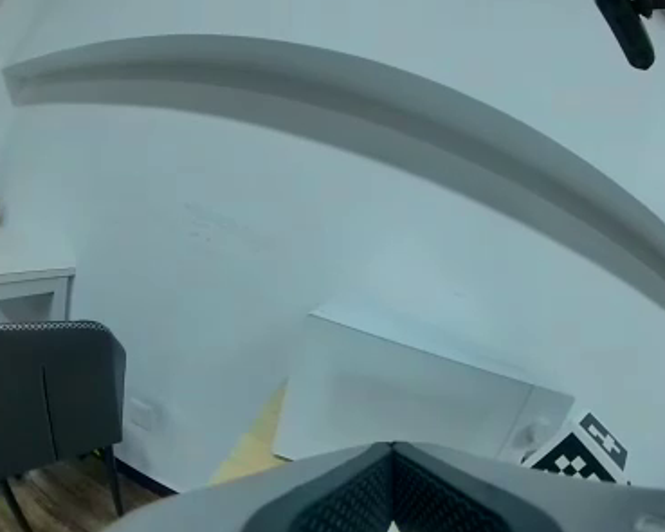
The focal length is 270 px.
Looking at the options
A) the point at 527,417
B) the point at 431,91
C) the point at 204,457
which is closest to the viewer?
the point at 527,417

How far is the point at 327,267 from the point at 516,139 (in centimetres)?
55.4

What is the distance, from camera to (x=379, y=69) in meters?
0.54

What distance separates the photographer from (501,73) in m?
0.48

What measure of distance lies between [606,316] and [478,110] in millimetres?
689

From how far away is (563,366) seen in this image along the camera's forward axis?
1.882 ft

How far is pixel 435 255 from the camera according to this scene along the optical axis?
64.4 cm

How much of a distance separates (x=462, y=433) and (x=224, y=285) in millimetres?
663

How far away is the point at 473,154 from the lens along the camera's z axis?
0.63 m

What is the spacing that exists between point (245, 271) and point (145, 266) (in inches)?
13.69

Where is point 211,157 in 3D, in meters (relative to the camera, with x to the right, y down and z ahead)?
(-0.337, -0.304, 0.742)

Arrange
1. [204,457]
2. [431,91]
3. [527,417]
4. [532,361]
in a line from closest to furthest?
[527,417]
[431,91]
[532,361]
[204,457]

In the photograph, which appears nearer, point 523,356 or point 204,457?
point 523,356

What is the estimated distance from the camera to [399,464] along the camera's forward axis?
0.276 ft

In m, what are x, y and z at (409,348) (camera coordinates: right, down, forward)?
(0.101, 0.108, 0.334)

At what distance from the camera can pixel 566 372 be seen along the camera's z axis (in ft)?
1.87

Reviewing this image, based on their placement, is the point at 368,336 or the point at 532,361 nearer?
the point at 368,336

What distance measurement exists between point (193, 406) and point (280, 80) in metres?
0.98

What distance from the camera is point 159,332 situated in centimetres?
77.1

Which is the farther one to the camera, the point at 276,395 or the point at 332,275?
the point at 332,275

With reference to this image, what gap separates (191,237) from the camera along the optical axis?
29.52 inches

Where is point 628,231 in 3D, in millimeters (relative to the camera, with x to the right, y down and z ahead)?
(870, -150, 541)

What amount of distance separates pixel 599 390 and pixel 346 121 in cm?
110.1
